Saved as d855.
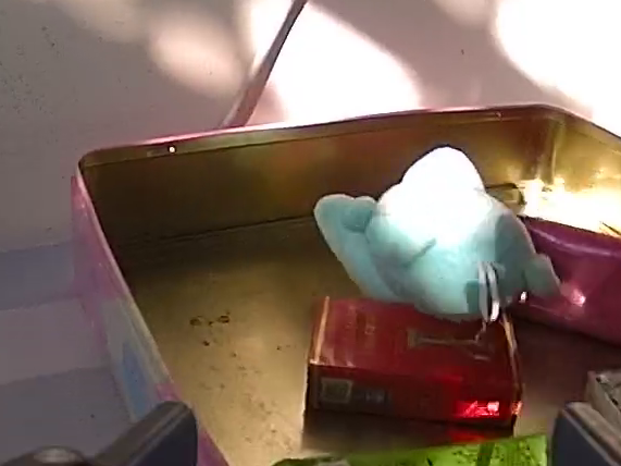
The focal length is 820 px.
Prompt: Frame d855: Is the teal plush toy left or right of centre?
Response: Right

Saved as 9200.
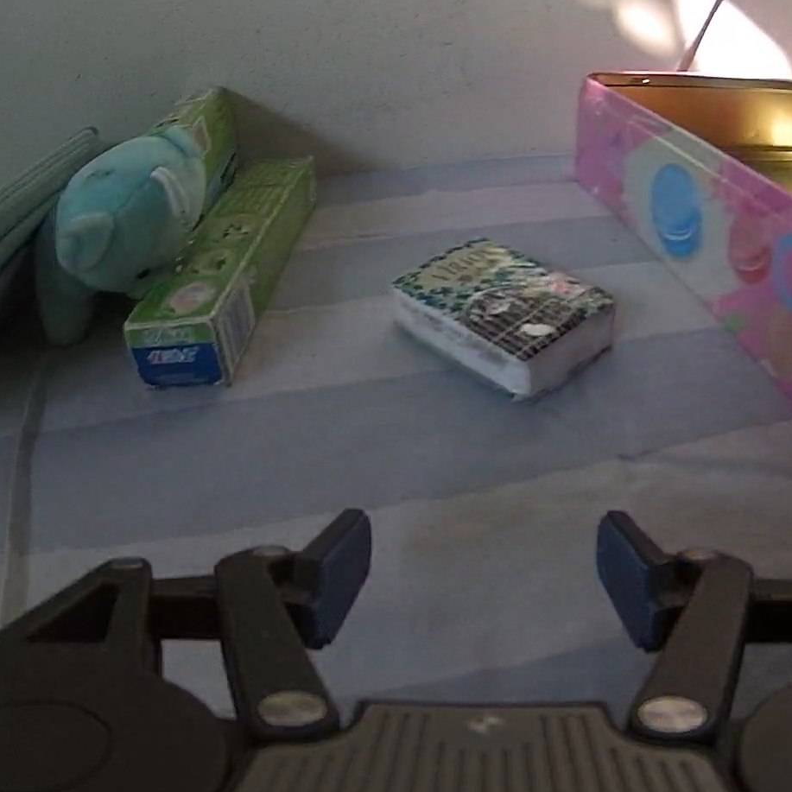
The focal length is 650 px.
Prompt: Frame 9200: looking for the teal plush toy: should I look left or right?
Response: Left

